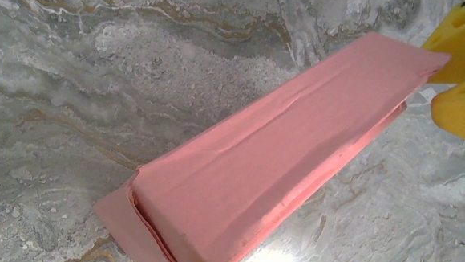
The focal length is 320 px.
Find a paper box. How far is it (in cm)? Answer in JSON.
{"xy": [193, 210], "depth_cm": 9.5}
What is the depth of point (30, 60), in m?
0.182
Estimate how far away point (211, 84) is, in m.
0.235
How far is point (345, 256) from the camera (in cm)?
27.3
